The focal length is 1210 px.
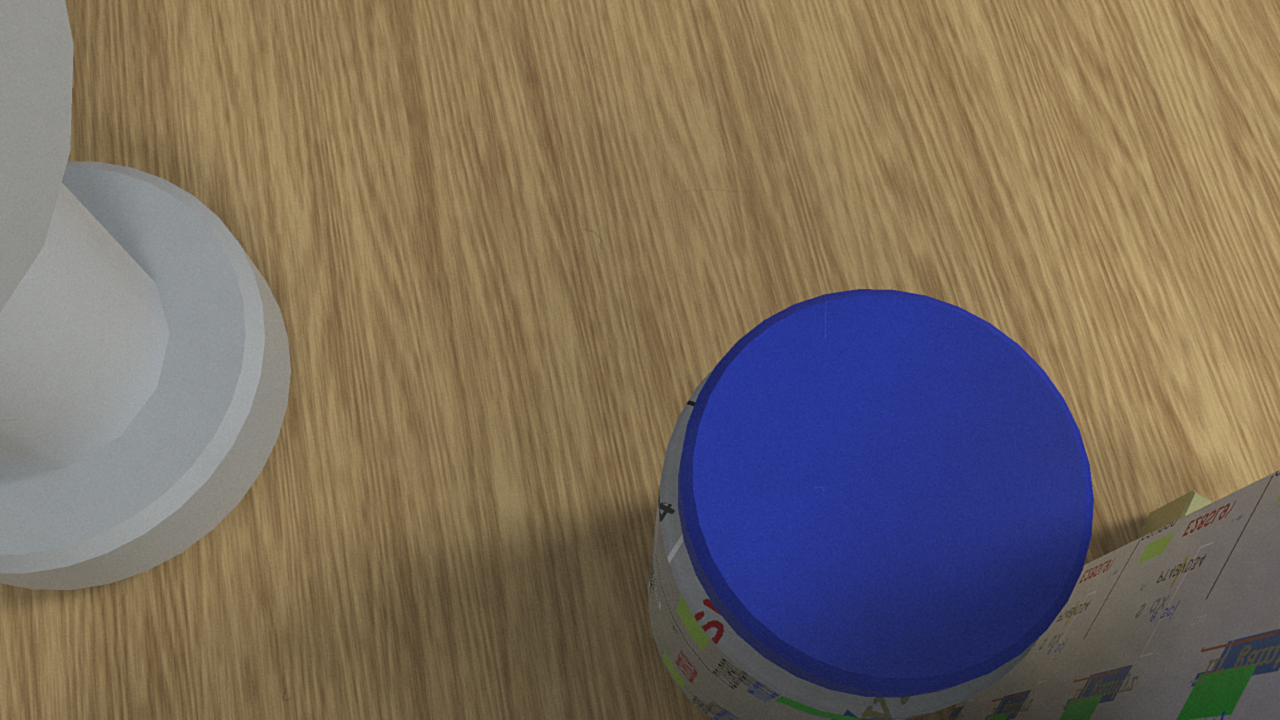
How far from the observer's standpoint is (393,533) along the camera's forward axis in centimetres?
34.3

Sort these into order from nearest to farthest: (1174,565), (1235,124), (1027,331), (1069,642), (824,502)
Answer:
1. (824,502)
2. (1174,565)
3. (1069,642)
4. (1027,331)
5. (1235,124)

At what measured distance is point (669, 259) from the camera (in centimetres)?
37.2

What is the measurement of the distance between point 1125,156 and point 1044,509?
223 millimetres

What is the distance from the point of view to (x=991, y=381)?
20.7cm

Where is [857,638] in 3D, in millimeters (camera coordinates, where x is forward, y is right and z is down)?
(193, 35, 44)

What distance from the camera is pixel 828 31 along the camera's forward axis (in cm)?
40.0

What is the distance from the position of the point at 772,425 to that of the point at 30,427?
18.5 cm

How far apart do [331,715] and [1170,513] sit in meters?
0.23

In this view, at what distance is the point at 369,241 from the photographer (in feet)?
1.22

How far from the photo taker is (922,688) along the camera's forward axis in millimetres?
192

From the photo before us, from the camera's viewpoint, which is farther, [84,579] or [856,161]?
[856,161]

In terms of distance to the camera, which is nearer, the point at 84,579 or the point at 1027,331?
the point at 84,579

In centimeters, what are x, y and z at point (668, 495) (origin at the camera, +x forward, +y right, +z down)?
(21.9, 0.5, 2.4)

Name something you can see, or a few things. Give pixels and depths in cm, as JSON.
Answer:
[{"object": "jar", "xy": [865, 514], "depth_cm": 20.0}]

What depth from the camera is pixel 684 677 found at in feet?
0.97

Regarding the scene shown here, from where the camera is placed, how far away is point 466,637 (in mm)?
333

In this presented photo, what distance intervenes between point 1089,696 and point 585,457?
0.16 metres
